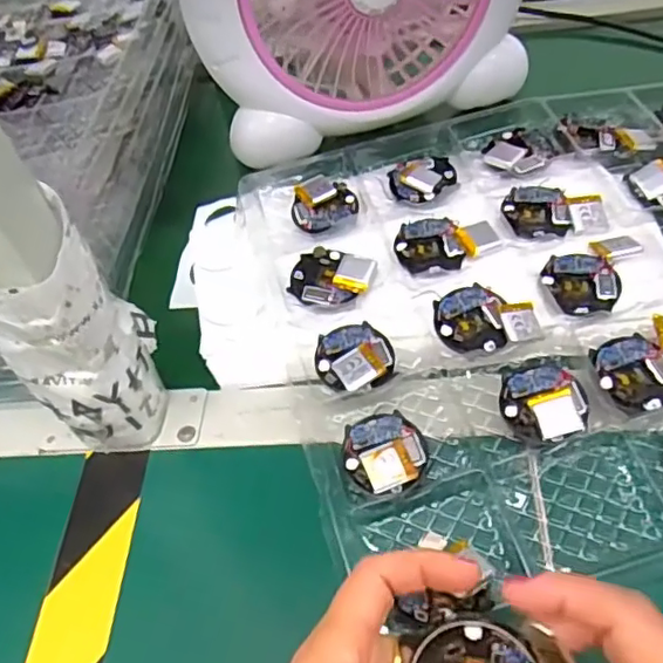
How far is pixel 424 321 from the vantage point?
0.37 meters

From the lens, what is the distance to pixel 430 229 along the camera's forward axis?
408 millimetres

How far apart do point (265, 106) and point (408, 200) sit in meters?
0.16

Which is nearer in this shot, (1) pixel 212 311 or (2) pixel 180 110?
(1) pixel 212 311

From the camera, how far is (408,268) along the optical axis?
1.299ft

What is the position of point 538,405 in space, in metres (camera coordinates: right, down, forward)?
(0.104, 0.038, 0.336)

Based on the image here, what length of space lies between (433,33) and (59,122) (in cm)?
31.7

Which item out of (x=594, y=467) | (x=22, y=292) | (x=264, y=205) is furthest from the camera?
(x=264, y=205)

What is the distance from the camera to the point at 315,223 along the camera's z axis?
1.375ft

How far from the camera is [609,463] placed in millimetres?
324

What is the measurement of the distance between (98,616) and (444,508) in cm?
17.7

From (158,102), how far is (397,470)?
37.5cm

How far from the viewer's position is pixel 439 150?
1.474 ft

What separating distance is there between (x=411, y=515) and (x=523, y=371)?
0.10 meters

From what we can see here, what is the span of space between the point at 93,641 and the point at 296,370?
173 millimetres

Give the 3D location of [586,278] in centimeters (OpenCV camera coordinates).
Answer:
(14.4, -3.0, 37.4)

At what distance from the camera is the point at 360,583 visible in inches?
9.17

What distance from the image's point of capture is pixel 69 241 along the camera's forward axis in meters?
0.29

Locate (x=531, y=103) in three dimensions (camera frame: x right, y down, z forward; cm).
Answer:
(14.0, -15.9, 46.4)

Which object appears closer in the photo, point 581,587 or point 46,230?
point 581,587

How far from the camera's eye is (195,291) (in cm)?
41.9

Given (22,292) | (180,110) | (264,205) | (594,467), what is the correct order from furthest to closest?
(180,110) > (264,205) > (594,467) > (22,292)

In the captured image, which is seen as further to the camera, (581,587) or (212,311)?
(212,311)
